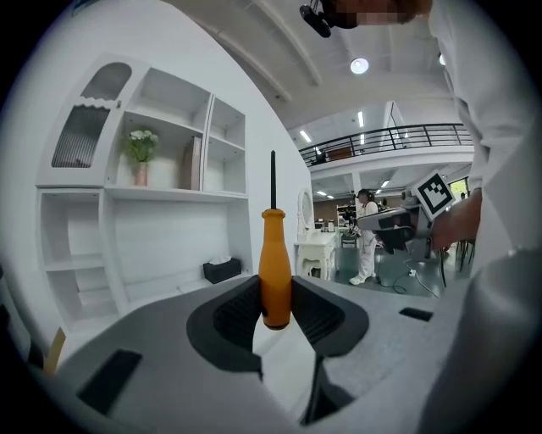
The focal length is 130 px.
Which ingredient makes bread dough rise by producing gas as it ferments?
Yeast
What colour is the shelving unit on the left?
The shelving unit is white.
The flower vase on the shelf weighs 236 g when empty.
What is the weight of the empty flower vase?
236 g
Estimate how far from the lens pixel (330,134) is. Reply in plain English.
The z-distance from the camera to pixel (330,134) is 496.2 centimetres.
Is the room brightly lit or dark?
The room is brightly lit.
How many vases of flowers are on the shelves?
There is one vase of flowers on the shelves.
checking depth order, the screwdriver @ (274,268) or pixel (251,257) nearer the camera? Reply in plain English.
For the screwdriver @ (274,268) versus pixel (251,257), closer to the camera is the screwdriver @ (274,268).
